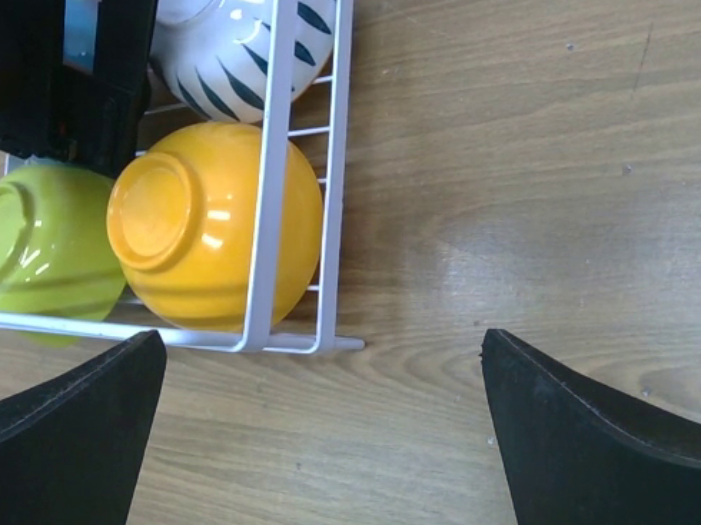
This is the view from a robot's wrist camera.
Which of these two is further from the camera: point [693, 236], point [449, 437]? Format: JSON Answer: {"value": "point [449, 437]"}
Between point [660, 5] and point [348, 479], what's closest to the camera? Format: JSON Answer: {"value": "point [660, 5]"}
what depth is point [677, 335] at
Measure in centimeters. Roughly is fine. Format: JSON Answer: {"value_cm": 24}
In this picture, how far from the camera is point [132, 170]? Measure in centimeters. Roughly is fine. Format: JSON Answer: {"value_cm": 25}
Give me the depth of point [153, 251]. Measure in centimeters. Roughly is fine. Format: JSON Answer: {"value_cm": 24}
